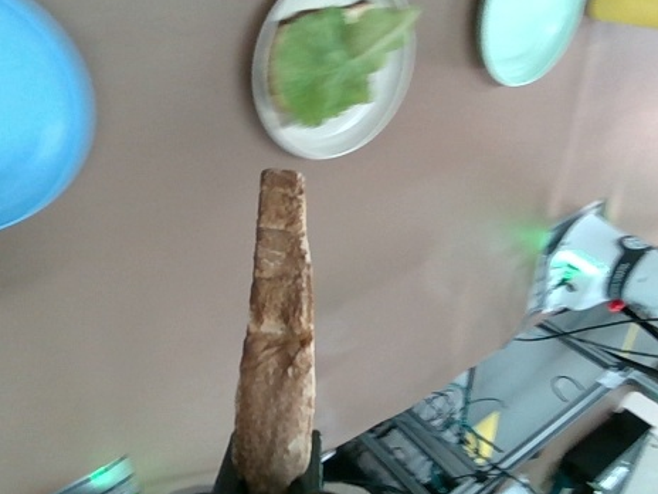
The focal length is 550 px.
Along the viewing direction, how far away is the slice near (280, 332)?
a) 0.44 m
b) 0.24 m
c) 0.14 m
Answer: c
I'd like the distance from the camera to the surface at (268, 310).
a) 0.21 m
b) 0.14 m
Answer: b
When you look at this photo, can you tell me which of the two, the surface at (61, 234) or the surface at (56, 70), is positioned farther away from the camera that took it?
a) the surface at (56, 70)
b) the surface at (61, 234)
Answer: b
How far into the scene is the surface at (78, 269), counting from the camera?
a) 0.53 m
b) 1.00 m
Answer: a
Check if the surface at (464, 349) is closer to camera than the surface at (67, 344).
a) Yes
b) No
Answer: b
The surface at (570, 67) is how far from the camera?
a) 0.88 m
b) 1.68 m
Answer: a
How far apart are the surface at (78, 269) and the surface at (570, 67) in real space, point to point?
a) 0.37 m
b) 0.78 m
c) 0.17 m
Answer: b
